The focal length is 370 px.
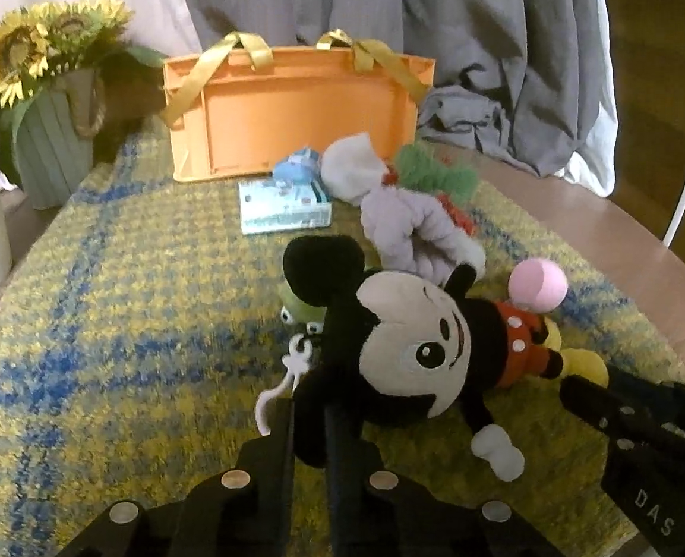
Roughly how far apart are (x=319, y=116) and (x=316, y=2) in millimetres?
263

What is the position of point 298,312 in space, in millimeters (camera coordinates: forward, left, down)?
(191, 23, 18)

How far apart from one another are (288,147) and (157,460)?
0.333 metres

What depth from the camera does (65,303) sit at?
0.658 ft

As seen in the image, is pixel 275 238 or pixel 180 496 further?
pixel 275 238

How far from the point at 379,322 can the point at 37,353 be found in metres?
0.205

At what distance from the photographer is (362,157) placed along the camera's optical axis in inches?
13.70

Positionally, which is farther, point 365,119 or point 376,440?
point 365,119

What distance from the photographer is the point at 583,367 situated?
152 mm

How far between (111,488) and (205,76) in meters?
0.329

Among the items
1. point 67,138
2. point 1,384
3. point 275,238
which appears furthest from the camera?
point 67,138

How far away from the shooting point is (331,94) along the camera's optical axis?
0.350 metres

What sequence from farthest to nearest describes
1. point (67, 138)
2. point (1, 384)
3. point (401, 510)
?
point (67, 138) > point (1, 384) > point (401, 510)

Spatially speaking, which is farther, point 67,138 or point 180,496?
point 67,138

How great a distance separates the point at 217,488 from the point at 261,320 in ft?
0.468

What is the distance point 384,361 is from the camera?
0.391ft

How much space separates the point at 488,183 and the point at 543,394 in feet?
1.059

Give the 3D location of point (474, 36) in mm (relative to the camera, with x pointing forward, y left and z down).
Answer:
(496, -235, -418)

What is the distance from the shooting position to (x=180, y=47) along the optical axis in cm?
44.6

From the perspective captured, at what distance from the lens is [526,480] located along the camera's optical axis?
0.133 metres

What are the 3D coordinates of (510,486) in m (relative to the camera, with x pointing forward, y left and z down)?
(0.131, -0.078, 0.089)

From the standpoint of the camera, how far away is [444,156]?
0.532 meters

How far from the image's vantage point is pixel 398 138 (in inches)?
15.88
